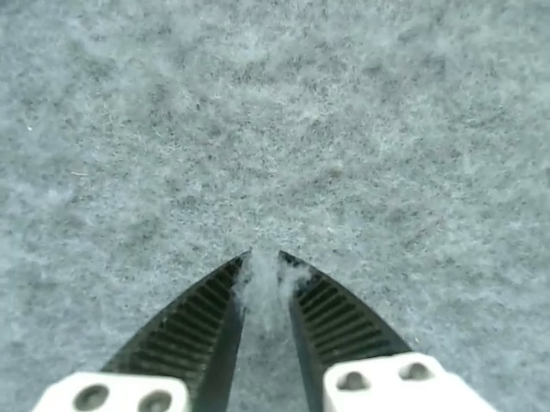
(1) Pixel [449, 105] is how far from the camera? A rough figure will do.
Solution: 14 centimeters
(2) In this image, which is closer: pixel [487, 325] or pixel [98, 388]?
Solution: pixel [98, 388]
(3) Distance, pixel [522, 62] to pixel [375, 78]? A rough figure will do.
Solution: 6 centimeters
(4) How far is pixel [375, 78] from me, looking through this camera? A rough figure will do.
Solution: 15 centimeters
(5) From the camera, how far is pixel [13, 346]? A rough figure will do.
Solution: 13 centimeters
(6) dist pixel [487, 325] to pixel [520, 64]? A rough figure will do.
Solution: 10 centimeters
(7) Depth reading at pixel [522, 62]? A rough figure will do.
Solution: 15 centimeters
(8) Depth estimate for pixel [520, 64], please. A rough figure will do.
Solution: 15 centimeters
